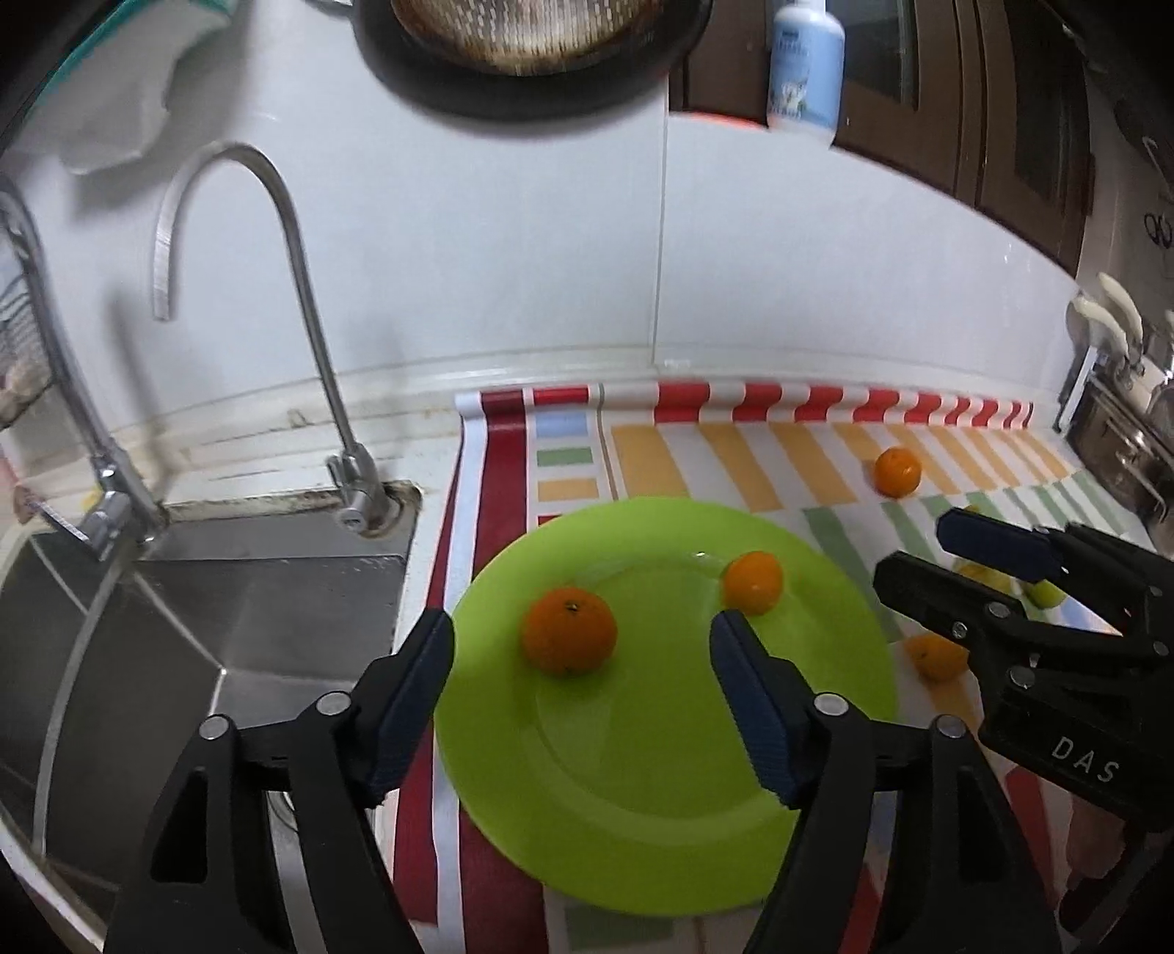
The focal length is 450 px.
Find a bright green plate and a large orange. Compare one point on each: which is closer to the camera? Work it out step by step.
Bright green plate: pixel (613, 783), depth ≈ 16.0 cm
Large orange: pixel (569, 627), depth ≈ 18.4 cm
Compare the depths: 16.0 < 18.4
Answer: bright green plate
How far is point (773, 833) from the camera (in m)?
0.131
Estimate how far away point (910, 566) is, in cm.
11.0
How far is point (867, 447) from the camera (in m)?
0.346
